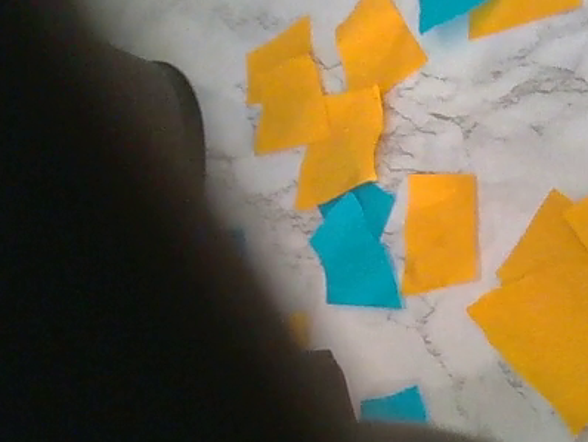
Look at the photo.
Is distance camera to the spot at pixel [578, 414] smaller than 10 in?
yes
Q: distance between the spot at pixel [414, 336] and the scraps seen at [582, 314] (inches)? Number only.
3.2
Please compare the spot at pixel [445, 349] and the scraps seen at [582, 314] and say which is nearer to the camera.
scraps seen at [582, 314]
